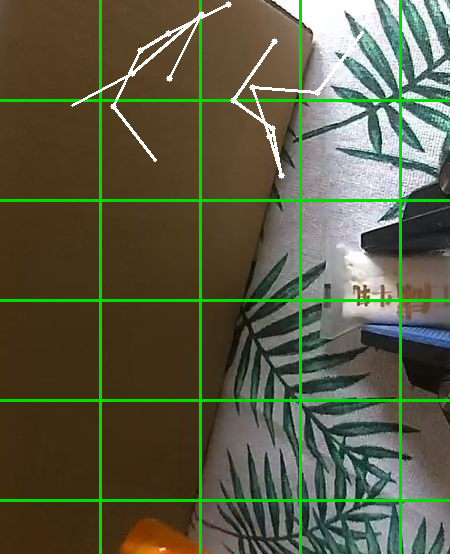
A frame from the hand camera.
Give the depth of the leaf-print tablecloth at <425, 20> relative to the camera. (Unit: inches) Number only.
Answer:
4.3
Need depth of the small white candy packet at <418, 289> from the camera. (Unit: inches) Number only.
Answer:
4.0
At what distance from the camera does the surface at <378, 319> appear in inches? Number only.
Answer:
4.2
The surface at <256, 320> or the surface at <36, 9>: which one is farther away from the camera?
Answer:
surface at <256, 320>
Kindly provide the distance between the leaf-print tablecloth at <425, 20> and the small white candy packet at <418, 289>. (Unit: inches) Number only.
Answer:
3.9
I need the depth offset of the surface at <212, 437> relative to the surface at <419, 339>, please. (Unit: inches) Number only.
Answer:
4.0
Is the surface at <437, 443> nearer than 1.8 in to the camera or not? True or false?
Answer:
false
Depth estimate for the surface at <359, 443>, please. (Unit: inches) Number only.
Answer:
5.1
